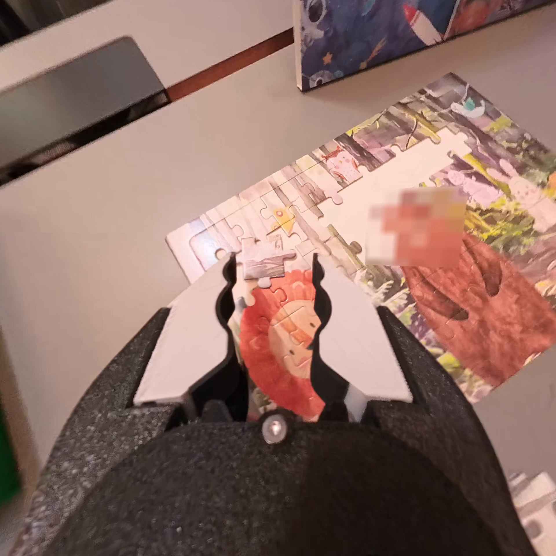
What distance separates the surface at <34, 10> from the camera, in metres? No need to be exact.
about 1.37m
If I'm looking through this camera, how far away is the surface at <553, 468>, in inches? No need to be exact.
about 5in
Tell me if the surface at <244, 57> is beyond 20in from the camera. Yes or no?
no
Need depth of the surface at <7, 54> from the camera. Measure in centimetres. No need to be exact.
about 25cm
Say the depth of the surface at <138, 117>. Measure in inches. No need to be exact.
about 9in
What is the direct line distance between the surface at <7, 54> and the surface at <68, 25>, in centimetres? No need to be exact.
about 7cm
